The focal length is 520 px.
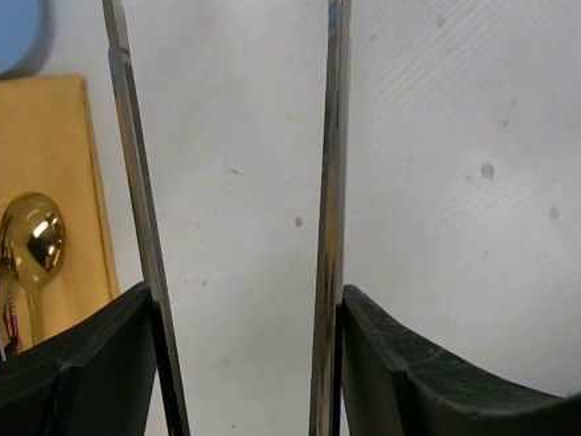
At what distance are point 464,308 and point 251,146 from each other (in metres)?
0.16

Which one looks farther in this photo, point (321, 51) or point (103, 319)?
point (321, 51)

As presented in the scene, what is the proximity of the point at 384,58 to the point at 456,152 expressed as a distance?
65 millimetres

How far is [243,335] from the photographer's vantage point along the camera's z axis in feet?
1.08

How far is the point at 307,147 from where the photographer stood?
0.29 meters

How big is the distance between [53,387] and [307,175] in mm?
230

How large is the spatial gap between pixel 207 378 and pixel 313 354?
7.4 cm

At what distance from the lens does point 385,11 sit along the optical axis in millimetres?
270

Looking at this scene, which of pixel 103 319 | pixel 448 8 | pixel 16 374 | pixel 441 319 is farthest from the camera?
pixel 441 319

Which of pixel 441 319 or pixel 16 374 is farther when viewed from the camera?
pixel 441 319

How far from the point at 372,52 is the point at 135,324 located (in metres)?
0.21

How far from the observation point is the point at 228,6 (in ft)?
0.89

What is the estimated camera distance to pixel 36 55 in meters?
0.28

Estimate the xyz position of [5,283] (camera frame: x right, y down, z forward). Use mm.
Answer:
(-177, 40, 313)

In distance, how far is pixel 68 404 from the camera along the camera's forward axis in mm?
80

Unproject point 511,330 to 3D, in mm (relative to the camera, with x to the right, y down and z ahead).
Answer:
(134, 68, 320)

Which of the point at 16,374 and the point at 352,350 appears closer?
the point at 16,374

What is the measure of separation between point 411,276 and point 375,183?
0.202 ft

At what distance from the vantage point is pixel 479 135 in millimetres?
287

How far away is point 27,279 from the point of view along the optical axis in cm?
31.3

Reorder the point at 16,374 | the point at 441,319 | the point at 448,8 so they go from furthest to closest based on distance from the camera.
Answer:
the point at 441,319 > the point at 448,8 > the point at 16,374

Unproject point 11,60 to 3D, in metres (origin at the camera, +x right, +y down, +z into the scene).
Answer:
(-0.151, -0.085, 0.277)

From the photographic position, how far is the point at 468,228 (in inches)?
11.91
